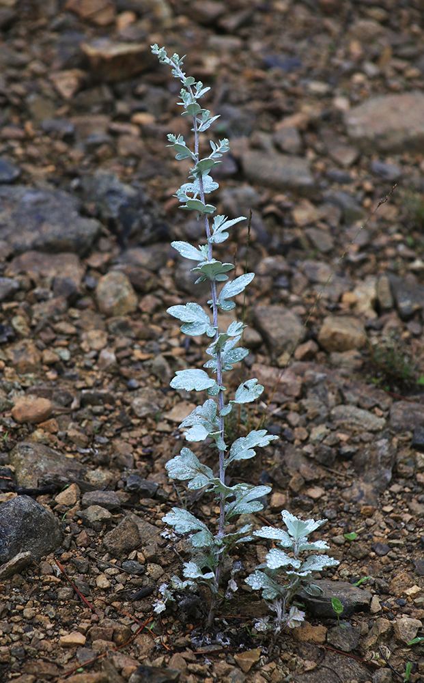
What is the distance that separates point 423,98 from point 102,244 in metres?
3.68

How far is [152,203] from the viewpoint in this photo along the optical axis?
419 centimetres

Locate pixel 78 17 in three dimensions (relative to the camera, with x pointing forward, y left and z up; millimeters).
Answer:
(5633, 1354, 3278)

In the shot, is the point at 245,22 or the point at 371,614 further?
the point at 245,22

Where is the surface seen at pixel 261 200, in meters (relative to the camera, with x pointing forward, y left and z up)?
(4.47, -0.39, 1.13)

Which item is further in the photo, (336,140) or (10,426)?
(336,140)

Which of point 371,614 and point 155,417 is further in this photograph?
point 155,417

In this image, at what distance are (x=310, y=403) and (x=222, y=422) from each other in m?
1.19

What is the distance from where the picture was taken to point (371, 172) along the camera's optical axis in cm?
496

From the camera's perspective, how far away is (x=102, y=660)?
1.91m

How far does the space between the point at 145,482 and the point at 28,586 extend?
0.69 metres

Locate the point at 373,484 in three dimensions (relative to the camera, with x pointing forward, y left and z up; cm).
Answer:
(272, -79, -70)

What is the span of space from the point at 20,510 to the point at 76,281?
6.05 ft

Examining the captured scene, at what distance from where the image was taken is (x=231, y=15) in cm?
603

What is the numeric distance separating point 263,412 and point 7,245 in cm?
207

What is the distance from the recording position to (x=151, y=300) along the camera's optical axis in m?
3.70

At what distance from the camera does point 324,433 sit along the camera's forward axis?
117 inches

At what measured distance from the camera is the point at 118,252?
398 cm

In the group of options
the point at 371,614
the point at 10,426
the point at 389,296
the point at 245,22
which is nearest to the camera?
the point at 371,614

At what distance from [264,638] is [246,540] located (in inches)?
15.1

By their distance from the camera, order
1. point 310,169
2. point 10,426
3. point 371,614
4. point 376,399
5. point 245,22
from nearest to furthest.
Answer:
point 371,614
point 10,426
point 376,399
point 310,169
point 245,22

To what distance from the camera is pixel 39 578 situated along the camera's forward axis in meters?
2.14

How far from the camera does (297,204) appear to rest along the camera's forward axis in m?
4.59
